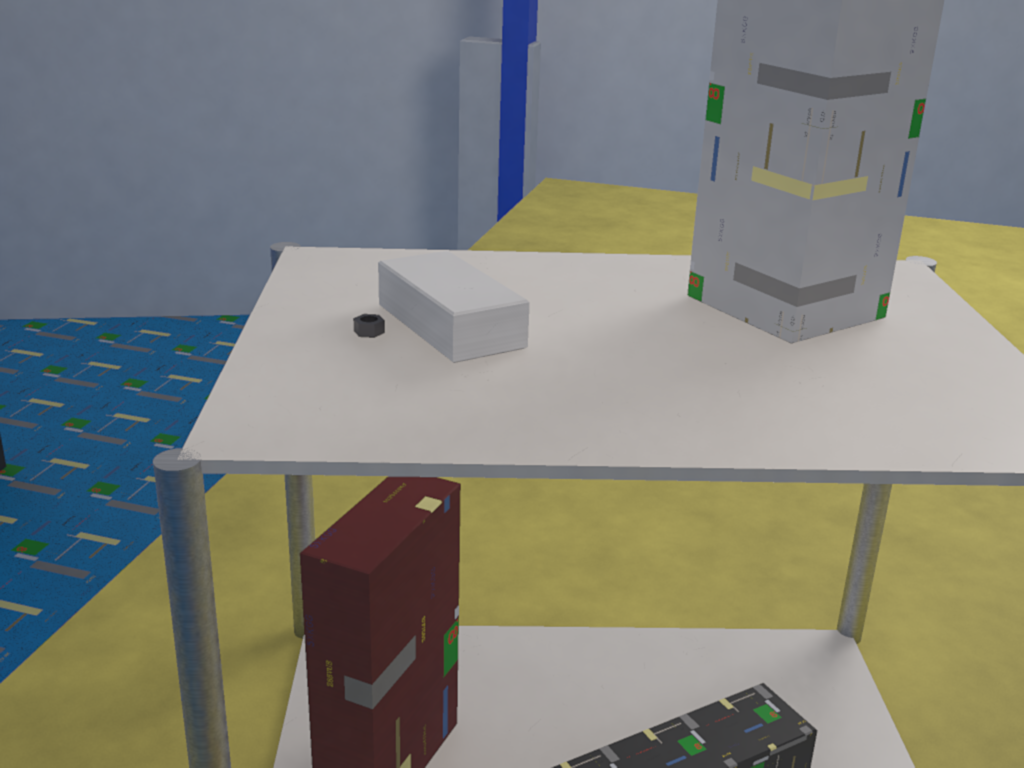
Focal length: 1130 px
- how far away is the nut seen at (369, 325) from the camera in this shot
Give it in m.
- About 0.516 m.
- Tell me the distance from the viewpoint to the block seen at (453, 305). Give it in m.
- About 0.493 m.
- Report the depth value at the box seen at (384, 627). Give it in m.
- About 0.544 m.
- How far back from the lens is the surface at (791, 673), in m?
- About 0.715 m.
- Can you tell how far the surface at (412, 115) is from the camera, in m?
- About 2.856 m.
